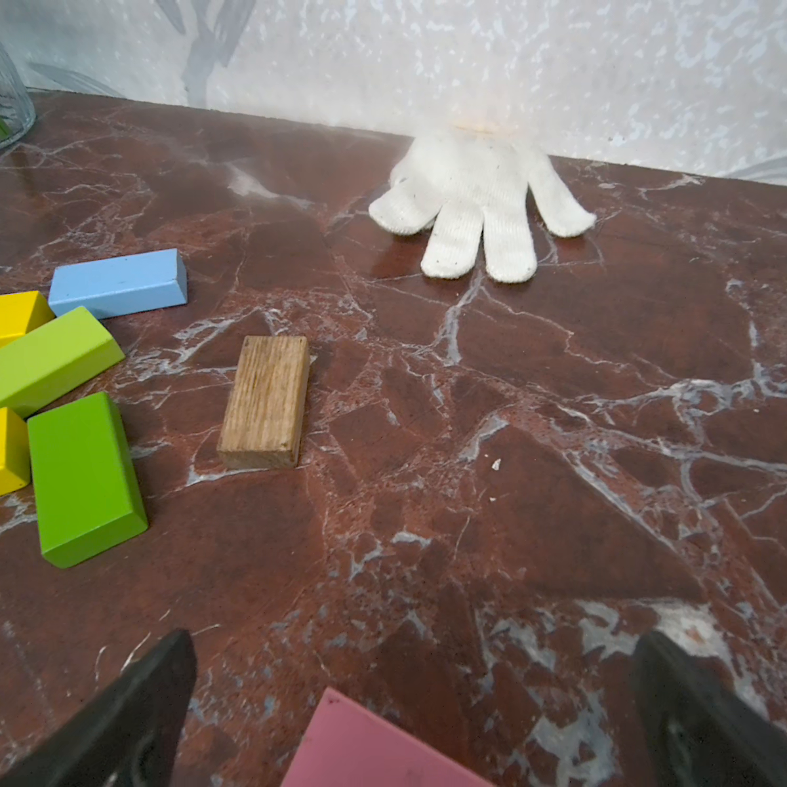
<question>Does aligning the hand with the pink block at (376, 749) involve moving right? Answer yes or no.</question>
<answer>no</answer>
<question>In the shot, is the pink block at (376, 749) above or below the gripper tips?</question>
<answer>below</answer>
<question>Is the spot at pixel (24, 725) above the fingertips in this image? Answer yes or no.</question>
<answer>no</answer>
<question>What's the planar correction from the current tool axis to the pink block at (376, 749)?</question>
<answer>11 mm to the left, 50 mm down</answer>
